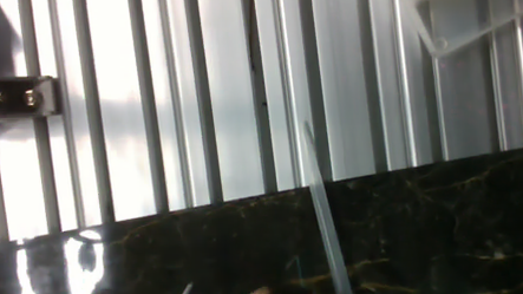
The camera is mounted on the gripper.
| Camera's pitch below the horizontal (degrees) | 83° |
